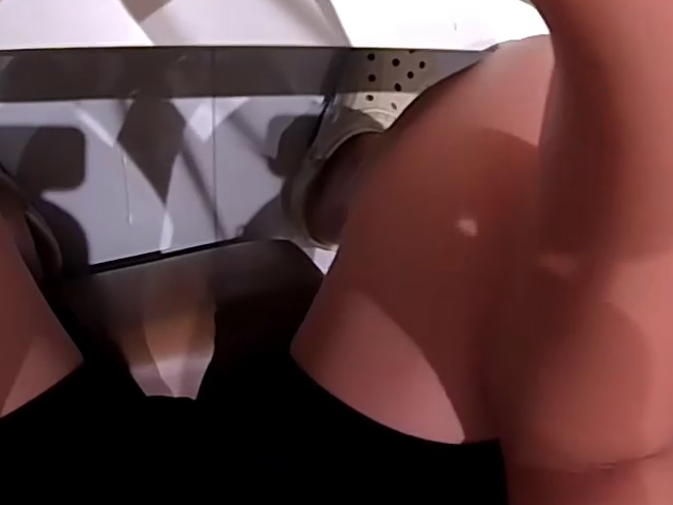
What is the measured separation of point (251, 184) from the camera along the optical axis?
658 mm

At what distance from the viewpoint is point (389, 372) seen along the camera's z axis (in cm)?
28.2

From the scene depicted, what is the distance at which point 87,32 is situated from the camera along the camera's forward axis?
23.6 cm

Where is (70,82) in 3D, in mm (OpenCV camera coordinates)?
(-418, -257, 914)

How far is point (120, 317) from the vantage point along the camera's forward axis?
1.527 ft

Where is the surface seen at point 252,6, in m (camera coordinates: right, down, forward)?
(-0.035, -0.103, 0.253)

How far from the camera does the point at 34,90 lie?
0.883 meters

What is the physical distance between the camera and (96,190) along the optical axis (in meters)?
0.608

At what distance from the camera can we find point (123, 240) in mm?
631

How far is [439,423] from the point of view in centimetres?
27.6

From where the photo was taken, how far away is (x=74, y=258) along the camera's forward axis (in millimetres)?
605

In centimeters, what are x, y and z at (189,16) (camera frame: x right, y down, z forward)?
(-6.1, -9.7, 24.7)
